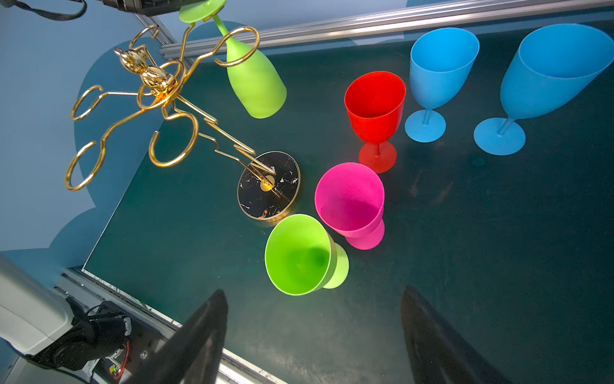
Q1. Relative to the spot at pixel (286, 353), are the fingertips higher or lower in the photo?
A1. Higher.

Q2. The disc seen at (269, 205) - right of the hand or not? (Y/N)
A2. N.

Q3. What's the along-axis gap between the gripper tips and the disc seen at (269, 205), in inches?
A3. Roughly 12.7 inches.

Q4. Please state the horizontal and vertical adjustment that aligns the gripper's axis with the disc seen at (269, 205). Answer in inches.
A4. Left 3.1 inches, then down 6.7 inches.

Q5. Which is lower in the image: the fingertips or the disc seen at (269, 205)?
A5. The fingertips.

